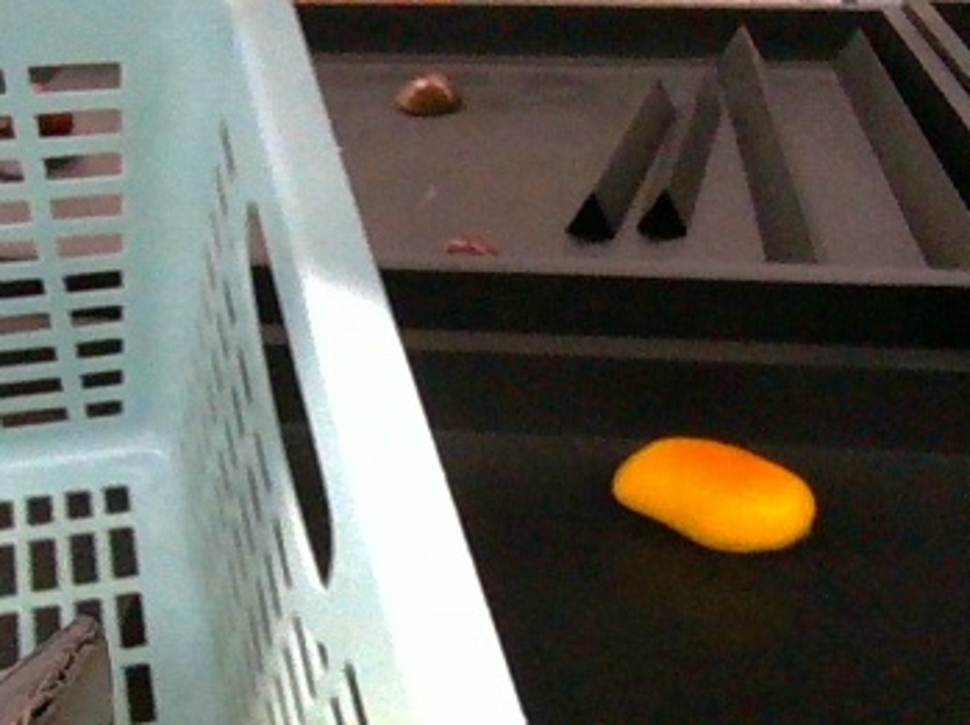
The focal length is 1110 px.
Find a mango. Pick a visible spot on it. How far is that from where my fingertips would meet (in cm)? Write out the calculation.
Where the fingertips would meet: pixel (560, 667), depth ≈ 10.0 cm
Mango: pixel (715, 495), depth ≈ 66.7 cm
Forward = object depth - fingertip depth = 66.7 - 10.0 = 56.7 cm
Right of the fingertips ≈ 13.8 cm
Down from the fingertips ≈ 2.4 cm
Straight-line distance = √(forward² + right² + down²) = √(56.7² + 13.8² + 2.4²) = 58.4 cm
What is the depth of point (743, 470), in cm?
68.0
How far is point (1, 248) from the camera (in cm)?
36.7
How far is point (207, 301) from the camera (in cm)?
35.1
